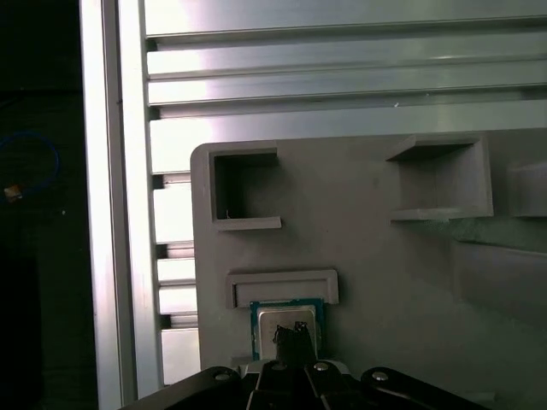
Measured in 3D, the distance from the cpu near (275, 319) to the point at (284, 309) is 0.6 cm.
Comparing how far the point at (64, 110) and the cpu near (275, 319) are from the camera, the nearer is the cpu near (275, 319).
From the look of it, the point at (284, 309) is 17.2 cm from the camera.
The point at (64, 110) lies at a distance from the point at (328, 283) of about 117.0 cm.
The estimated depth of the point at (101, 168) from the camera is 19.3 cm.
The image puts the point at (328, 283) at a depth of 17.4 cm.
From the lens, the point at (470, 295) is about 17.5 cm away.
